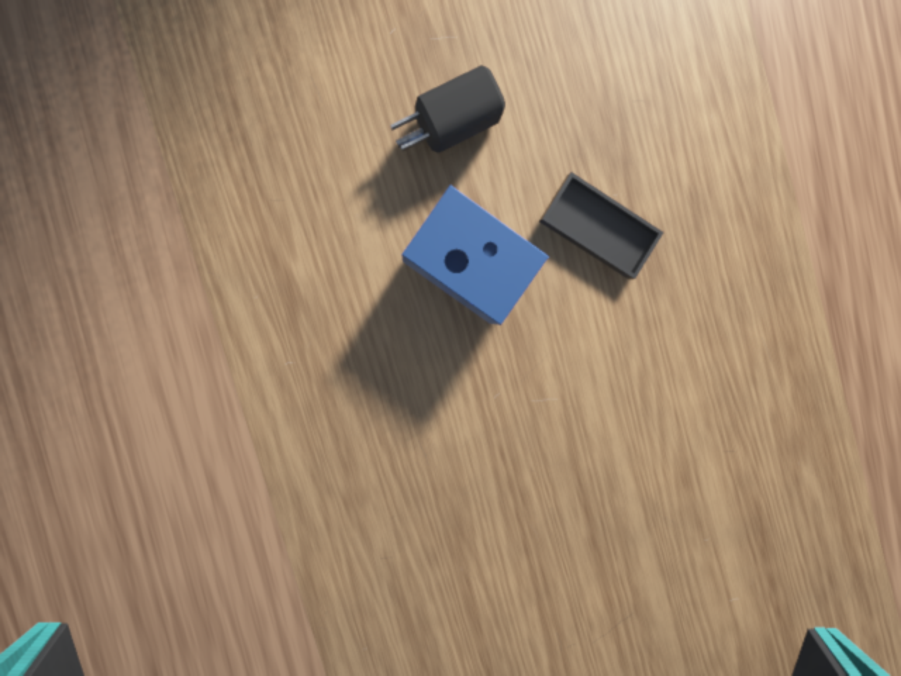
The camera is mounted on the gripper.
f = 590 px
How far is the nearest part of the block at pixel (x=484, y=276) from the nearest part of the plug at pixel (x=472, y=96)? Approximately 2.6cm
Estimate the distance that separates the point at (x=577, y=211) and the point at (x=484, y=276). Approximately 8.5cm
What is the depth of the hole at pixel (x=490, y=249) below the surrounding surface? Approximately 0.3cm
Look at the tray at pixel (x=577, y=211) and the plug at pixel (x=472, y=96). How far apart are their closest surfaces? Approximately 5.1cm
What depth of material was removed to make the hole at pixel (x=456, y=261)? Approximately 0.8cm
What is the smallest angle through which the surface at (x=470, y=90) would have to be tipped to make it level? Approximately 1°
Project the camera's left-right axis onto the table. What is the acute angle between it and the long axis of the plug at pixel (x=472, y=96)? Approximately 27°
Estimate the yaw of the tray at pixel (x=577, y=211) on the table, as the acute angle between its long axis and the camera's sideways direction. Approximately 32°
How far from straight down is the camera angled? Approximately 5°
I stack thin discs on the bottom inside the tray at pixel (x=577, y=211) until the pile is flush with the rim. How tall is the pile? Approximately 0.8cm
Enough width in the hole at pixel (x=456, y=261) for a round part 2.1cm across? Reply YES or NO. NO
